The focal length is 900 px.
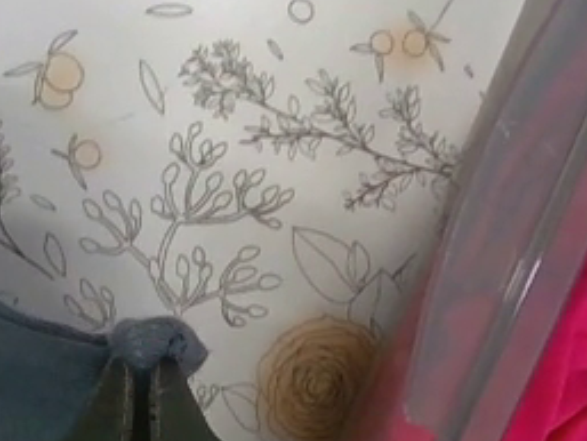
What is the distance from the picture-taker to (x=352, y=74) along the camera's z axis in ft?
0.772

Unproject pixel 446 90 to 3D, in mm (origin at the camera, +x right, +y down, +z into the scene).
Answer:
(39, -34, 244)

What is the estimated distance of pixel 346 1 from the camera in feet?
0.760

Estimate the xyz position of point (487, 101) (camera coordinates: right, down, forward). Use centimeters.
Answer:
(5.0, -3.1, 24.7)

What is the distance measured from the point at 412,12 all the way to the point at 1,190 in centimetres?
11.3

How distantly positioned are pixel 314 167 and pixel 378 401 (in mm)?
61

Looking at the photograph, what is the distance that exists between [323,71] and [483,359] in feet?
0.336

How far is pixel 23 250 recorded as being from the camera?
21.5 centimetres

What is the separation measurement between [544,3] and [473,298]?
0.346 feet

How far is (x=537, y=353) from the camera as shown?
15.8 centimetres

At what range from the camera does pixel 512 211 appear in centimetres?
16.3

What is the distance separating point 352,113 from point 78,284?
83mm

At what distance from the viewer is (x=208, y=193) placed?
228 mm

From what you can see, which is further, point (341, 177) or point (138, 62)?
point (341, 177)

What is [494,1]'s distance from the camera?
244mm

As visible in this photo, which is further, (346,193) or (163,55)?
(346,193)

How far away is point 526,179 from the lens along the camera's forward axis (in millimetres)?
162

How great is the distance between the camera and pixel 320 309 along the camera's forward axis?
243 millimetres

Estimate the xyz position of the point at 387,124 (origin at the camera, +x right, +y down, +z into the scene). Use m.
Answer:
(0.023, -0.025, 0.241)
